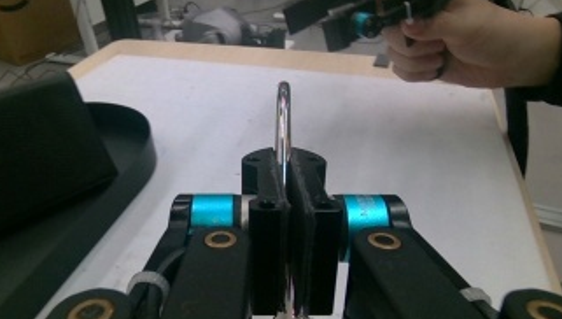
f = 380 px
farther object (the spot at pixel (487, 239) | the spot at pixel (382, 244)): spot at pixel (487, 239)
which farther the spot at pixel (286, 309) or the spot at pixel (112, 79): spot at pixel (112, 79)
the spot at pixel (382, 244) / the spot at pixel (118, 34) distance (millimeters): 1436
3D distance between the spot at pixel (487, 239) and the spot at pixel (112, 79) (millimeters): 458
